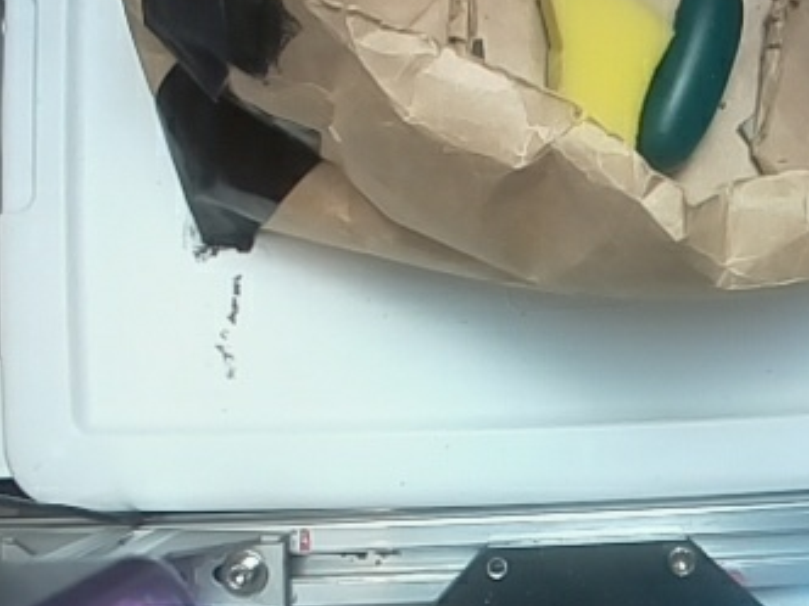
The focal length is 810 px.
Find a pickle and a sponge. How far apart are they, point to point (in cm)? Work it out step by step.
Pickle: pixel (690, 69), depth ~ 26.2 cm
Sponge: pixel (600, 47), depth ~ 26.3 cm
Offset in the image plane ~ 3.0 cm
Depth offset = 26.3 - 26.2 = 0.1 cm
Straight-line distance = sqrt(offset in the image plane**2 + depth offset**2) = sqrt(3.0**2 + 0.1**2) = 3.0 cm
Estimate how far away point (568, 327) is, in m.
0.29
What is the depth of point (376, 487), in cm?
29.3
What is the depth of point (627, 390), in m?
0.29
